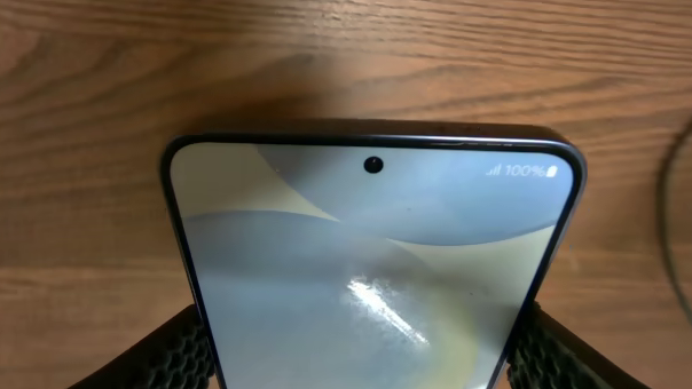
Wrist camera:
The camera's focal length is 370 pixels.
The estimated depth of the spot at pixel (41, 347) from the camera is 23.0 cm.
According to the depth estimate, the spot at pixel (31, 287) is 21.4 cm from the camera.
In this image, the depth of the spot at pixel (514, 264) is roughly 7.4 cm.
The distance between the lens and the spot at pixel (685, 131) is 24.3 cm.
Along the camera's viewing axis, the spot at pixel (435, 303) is 8.0 cm out.
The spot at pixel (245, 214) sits 6.9 cm from the camera.
